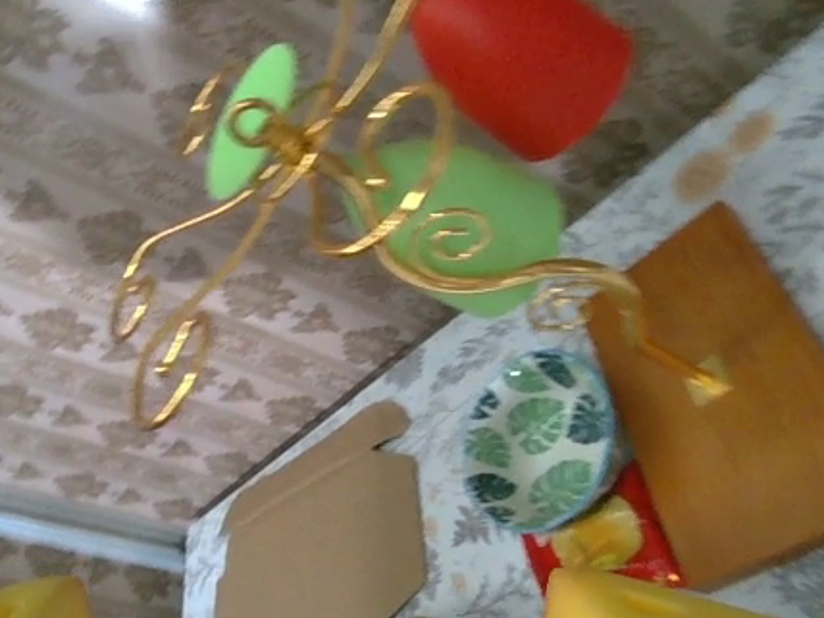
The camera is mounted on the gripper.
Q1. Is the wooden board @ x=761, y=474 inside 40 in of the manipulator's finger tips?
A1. yes

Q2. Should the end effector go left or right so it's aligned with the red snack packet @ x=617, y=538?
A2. right

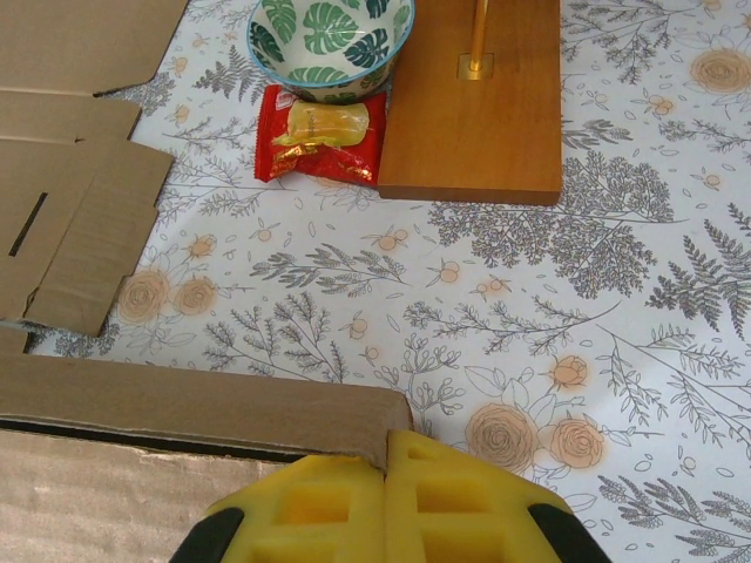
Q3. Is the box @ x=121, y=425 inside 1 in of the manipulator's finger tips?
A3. no

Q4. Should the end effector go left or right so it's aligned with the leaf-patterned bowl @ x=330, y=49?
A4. left

